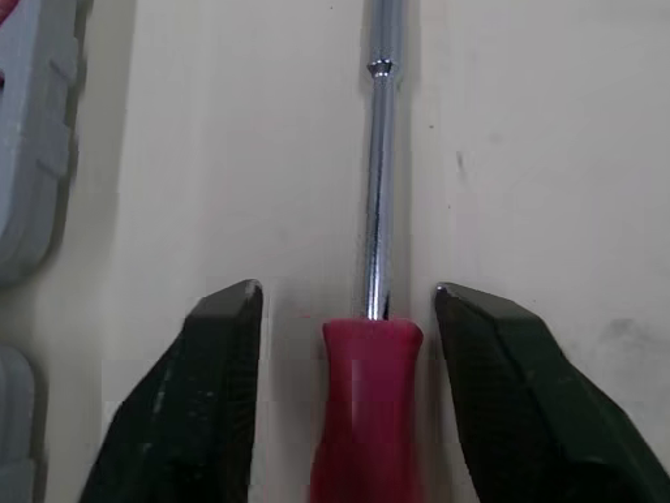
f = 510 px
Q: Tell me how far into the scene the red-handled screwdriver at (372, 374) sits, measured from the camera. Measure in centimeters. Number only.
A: 9.5
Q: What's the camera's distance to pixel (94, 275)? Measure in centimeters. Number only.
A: 10.9
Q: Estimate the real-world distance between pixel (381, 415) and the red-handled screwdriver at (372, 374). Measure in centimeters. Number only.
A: 0.7
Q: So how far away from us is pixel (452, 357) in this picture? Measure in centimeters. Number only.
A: 9.9
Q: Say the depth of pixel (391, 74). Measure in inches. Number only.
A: 4.4
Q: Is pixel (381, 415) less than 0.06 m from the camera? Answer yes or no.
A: No.
